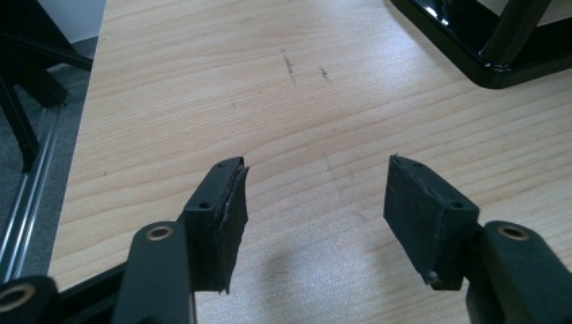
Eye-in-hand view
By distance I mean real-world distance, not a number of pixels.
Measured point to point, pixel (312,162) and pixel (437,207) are 9.0 centimeters apart.
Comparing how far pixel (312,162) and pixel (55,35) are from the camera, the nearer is pixel (312,162).
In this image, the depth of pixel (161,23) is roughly 26.3 centimeters.
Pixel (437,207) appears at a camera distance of 7.1 centimeters.
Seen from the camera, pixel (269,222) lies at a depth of 14.1 centimeters.
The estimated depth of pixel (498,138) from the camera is 15.1 centimeters.
